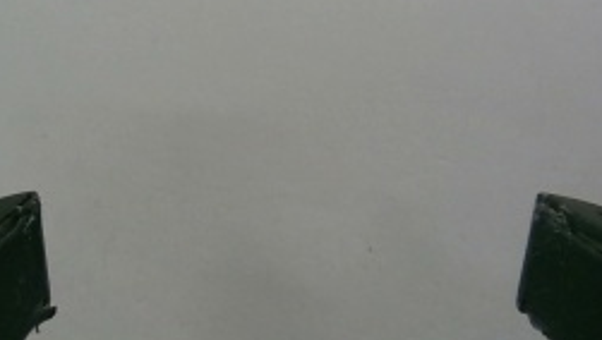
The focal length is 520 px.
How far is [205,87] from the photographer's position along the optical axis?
0.190 m

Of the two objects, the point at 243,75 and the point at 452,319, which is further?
the point at 243,75

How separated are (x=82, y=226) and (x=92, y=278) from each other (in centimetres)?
1.8

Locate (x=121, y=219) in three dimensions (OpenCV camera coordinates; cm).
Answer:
(-5.5, 1.5, 15.4)

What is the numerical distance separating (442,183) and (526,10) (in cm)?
10.6

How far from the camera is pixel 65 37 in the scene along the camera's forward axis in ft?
0.653

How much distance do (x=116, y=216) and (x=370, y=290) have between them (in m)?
0.078

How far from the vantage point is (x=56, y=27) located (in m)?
0.202

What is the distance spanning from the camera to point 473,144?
0.613ft

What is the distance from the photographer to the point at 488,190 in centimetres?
17.6

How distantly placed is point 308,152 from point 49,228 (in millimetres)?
86

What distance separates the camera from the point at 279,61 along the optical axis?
20.2cm

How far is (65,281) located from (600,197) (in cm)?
16.8

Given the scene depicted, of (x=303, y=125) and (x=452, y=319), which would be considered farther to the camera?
(x=303, y=125)

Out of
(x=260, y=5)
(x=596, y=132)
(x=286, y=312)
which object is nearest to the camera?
(x=286, y=312)

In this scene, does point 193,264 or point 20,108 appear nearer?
point 193,264

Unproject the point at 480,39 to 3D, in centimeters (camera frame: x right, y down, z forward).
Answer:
(7.1, -5.2, 22.1)

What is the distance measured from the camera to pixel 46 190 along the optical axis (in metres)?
0.157

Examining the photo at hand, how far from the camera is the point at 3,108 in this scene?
17.4 centimetres

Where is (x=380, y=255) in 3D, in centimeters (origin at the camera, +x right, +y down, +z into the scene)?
(2.3, 2.5, 15.7)

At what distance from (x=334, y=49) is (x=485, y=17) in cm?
6.9

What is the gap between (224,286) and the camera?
0.476ft

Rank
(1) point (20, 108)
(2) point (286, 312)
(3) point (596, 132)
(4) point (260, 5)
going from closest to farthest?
(2) point (286, 312)
(1) point (20, 108)
(3) point (596, 132)
(4) point (260, 5)
